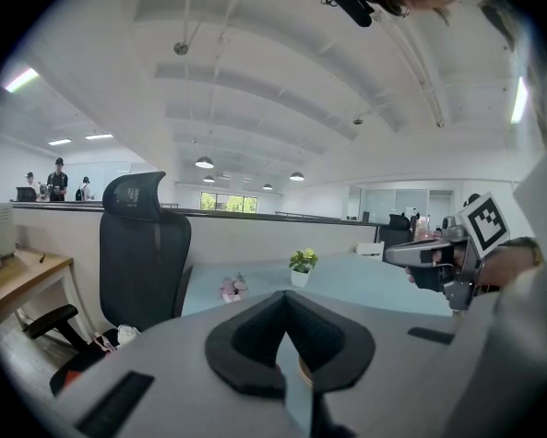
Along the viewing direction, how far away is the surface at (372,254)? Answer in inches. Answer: 43.6 inches
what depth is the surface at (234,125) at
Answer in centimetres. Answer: 355.4 centimetres
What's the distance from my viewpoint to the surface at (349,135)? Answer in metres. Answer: 3.524 metres
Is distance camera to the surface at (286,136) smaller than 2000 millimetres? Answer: no
